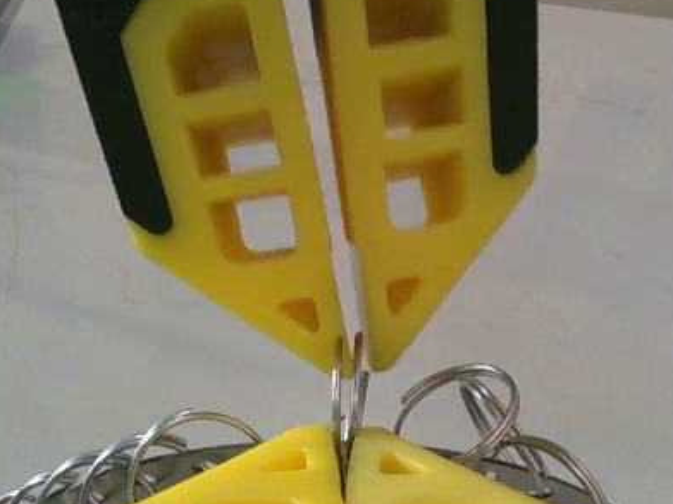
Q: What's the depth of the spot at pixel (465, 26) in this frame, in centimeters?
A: 8.2
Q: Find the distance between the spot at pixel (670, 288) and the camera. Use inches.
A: 14.8
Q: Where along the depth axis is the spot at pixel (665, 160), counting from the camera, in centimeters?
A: 47.8
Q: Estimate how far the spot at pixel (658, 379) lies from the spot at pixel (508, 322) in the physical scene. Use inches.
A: 2.9
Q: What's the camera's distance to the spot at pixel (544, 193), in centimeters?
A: 42.4
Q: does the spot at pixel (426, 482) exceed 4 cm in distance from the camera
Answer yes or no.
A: yes
